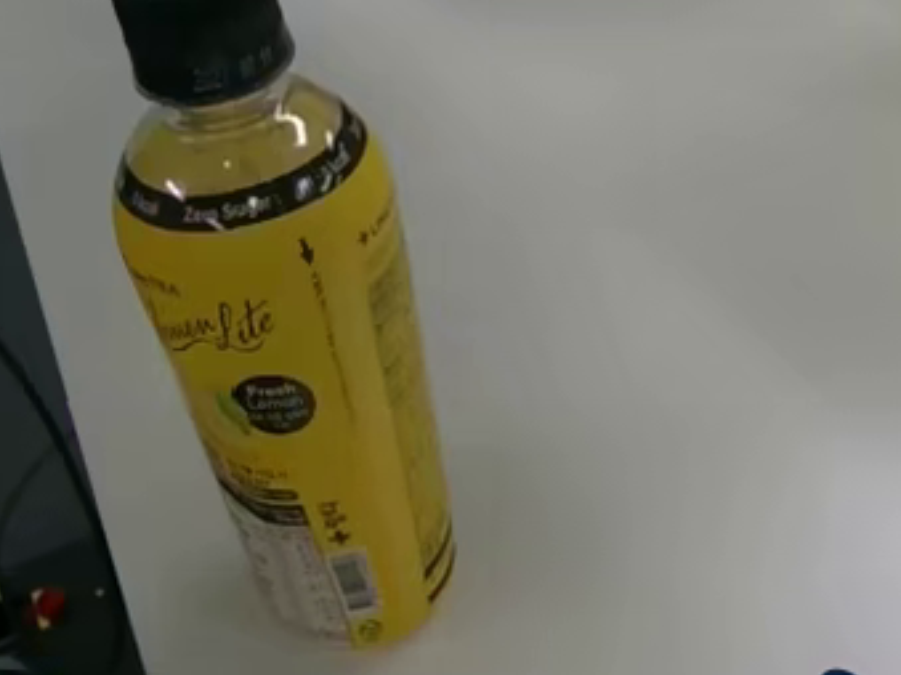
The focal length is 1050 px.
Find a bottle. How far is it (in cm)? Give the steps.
Location: (288, 325)
Opposite edges: (157, 338), (402, 235)
Size in pixels = √((402 - 157)² + (338 - 235)²) = 266 px
Actual size ≈ 6.0 cm
Depth = focal length · actual size / size in pixels = 1050 · 6.0 / 266 = 23.7 cm
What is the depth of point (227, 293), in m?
0.215
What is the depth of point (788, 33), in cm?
54.6
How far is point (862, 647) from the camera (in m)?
0.306
